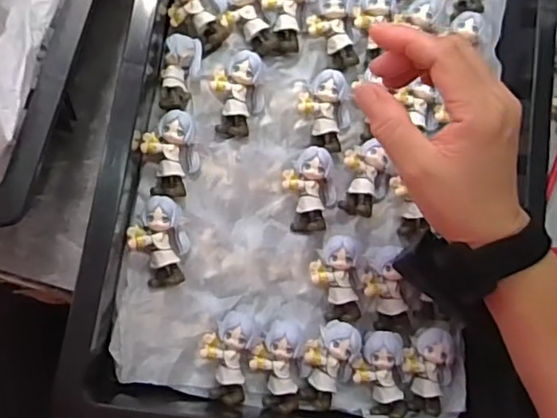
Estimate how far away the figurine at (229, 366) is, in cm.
40.1
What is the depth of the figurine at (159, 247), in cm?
40.7
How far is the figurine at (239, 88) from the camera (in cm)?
42.9
